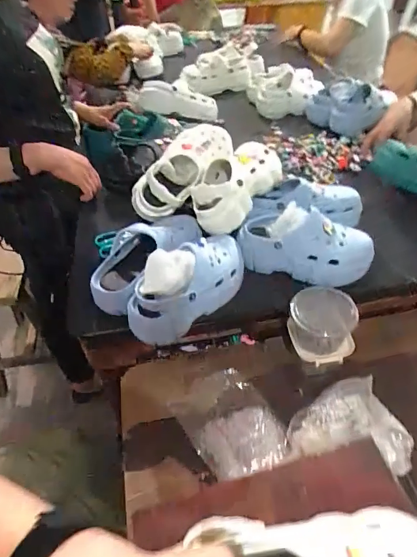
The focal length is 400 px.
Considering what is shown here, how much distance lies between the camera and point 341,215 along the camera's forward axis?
855 millimetres

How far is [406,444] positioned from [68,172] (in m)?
0.76

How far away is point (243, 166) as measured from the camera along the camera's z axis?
83.2 centimetres

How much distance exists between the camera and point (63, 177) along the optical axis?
0.80 meters

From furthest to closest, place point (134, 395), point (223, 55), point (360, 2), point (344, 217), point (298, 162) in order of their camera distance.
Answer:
point (360, 2), point (223, 55), point (298, 162), point (344, 217), point (134, 395)

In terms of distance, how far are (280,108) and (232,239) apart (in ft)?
2.41

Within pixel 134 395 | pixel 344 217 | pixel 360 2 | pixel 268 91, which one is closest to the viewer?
pixel 134 395

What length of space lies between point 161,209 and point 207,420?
1.395 ft

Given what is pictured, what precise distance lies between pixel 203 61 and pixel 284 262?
1123 millimetres

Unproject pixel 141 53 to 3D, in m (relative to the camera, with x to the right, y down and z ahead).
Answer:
(-0.259, -0.866, 1.553)

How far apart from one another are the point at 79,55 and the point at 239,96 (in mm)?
573

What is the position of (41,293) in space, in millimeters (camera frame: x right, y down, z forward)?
(-497, 44, 1199)

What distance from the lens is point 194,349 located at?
0.82m

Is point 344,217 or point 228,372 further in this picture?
point 344,217

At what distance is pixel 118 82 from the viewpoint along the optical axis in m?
1.42

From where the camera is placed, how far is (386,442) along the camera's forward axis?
2.017ft

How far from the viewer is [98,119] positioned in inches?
43.81

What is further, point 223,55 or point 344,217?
point 223,55

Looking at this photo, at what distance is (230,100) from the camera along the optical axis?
1.45 metres

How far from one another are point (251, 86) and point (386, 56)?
98.3cm

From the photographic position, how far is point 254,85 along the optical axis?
54.17 inches

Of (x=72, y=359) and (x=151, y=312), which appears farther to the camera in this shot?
(x=72, y=359)

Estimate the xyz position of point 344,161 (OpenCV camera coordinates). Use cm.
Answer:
(37.7, -32.5, 111.5)
